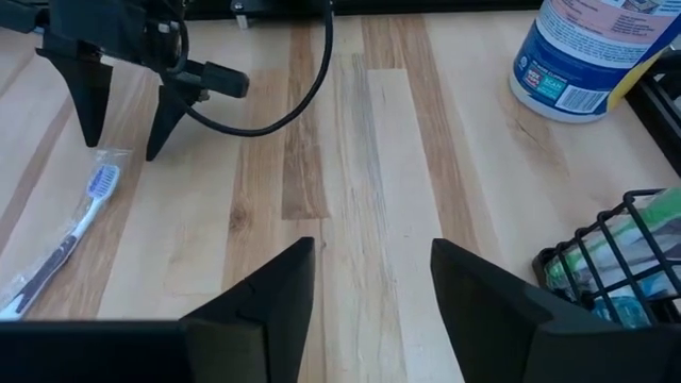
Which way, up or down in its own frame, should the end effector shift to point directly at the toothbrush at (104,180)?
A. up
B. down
B
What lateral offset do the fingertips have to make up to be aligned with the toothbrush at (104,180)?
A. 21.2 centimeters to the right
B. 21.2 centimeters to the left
B
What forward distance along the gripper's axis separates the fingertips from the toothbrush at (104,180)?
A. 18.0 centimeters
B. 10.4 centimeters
A
